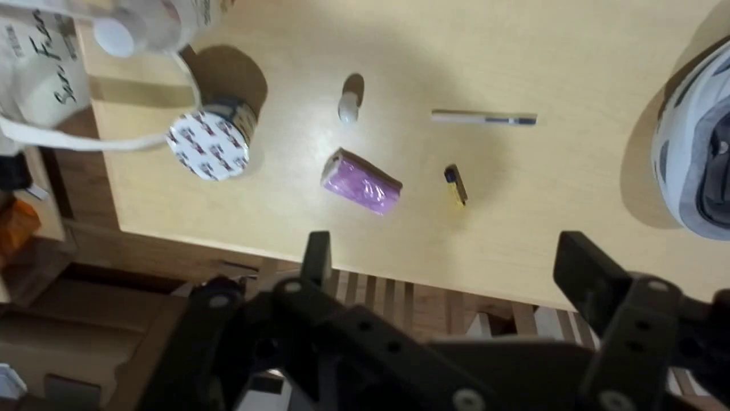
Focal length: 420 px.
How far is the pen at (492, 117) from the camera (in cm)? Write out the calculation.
Actual size ≈ 13.9 cm
Edge pixels: (432, 115), (536, 120)
Apparent size = √((536 - 432)² + (120 - 115)²) = 104 px
Distance = focal length × actual size / apparent size = 420 × 13.9 / 104 = 56.1 cm
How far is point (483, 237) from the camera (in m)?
0.702
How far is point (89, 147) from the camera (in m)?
0.541
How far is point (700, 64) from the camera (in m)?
0.459
